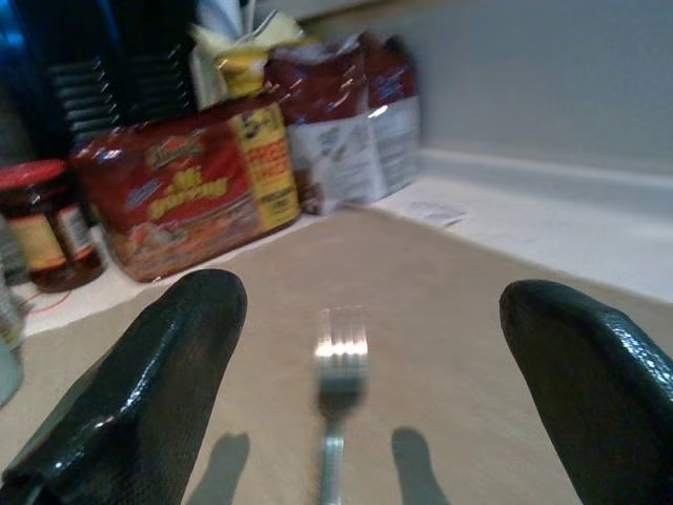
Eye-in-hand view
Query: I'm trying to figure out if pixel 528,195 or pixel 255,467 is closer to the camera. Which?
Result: Pixel 255,467
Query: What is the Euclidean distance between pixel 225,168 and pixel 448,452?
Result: 298 millimetres
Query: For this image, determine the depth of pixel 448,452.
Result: 187 millimetres
